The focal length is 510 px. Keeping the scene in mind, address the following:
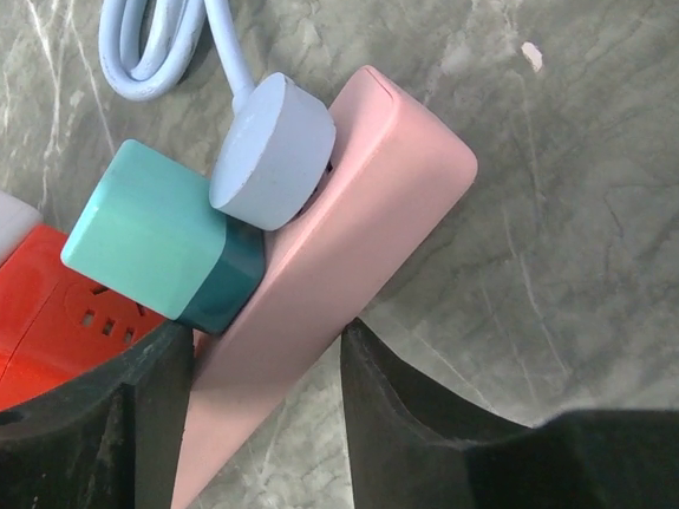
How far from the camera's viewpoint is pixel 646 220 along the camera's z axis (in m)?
0.14

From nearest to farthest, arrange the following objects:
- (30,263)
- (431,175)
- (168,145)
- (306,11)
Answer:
(431,175), (30,263), (306,11), (168,145)

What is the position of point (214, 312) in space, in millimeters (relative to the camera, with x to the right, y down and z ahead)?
(-31, 14, 122)

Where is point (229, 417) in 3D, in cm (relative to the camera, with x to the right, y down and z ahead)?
(-3.1, 4.5, 13.9)

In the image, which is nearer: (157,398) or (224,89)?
(157,398)

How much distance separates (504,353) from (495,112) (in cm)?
6.8

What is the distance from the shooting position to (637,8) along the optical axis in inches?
5.13

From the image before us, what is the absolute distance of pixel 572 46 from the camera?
0.14 meters

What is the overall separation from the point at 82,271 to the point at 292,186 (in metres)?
0.05

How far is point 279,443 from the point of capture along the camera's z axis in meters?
0.19

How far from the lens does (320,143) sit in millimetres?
113

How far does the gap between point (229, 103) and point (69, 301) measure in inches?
3.41

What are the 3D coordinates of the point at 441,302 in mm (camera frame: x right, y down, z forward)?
(30, 15, 159)

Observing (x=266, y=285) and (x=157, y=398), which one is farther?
(x=266, y=285)

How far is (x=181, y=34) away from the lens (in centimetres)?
17.2

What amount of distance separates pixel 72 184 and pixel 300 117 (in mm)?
151

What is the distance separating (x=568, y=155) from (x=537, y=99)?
0.055 ft

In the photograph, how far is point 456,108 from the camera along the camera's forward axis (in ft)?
0.49

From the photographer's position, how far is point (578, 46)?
136 millimetres

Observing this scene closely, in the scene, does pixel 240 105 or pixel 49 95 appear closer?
pixel 240 105

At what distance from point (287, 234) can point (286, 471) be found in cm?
11.1

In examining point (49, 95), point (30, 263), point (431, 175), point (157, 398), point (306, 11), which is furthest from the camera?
point (49, 95)

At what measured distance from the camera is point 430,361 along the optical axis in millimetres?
162
